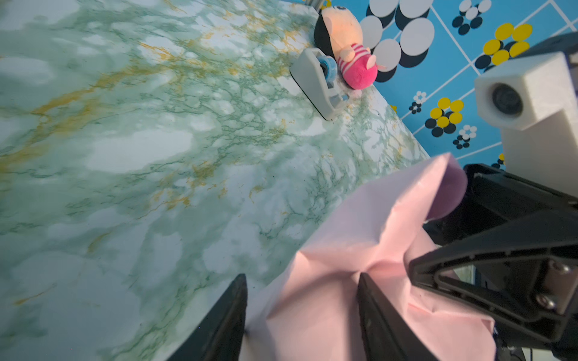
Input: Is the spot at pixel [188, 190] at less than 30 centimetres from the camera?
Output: Yes.
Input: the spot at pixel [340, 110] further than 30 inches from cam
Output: No.
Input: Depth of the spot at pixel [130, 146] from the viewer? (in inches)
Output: 7 inches.
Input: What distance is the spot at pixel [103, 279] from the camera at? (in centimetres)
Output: 14 centimetres.
